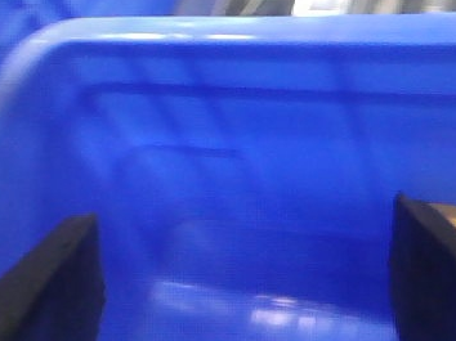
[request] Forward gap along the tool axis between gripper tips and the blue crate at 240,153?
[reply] 167 mm
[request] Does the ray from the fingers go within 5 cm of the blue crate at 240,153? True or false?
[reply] False
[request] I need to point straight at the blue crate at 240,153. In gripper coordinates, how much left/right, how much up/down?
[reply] 1 mm right, then 64 mm down
